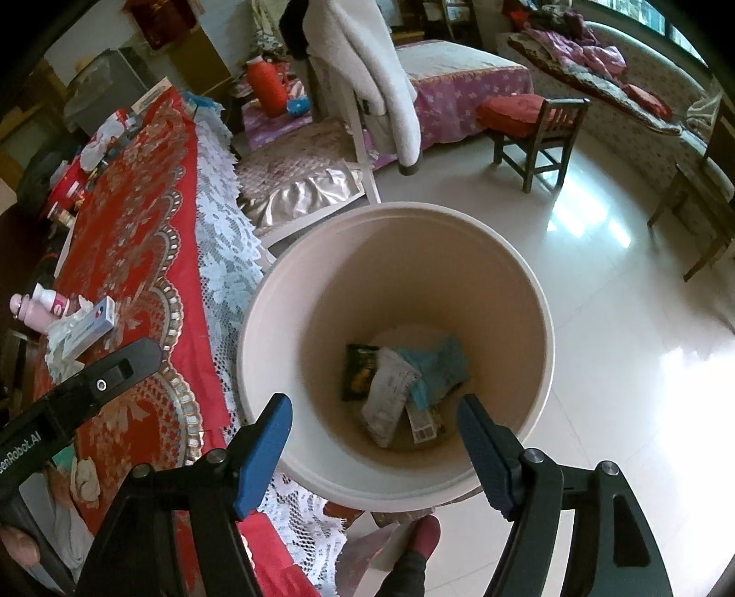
The spot at [570, 411] is at a depth of 728mm.
The distance from the camera to the spot at [367, 194] is 771mm.
Depth-wise, of the spot at [195, 220] and the spot at [488, 111], the nearer is the spot at [195, 220].
